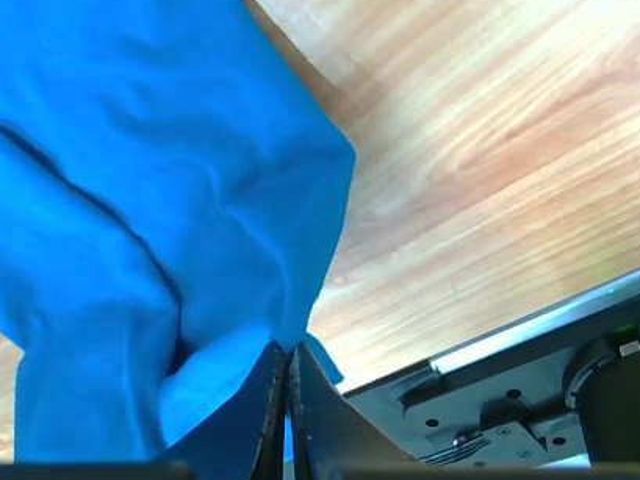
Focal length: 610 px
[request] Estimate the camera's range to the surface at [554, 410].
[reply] ~0.266 m
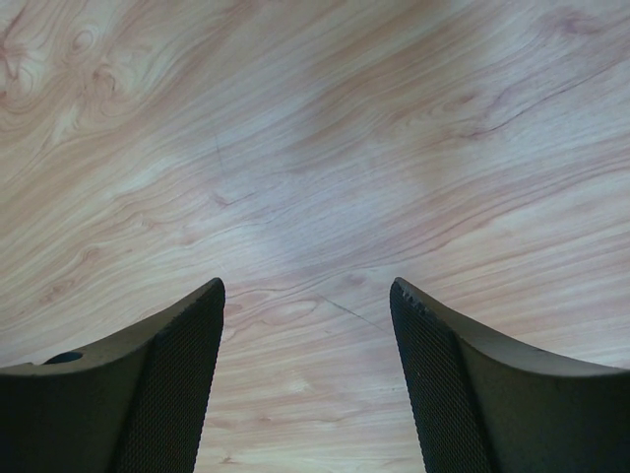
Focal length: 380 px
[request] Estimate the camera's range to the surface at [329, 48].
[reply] ~0.145 m
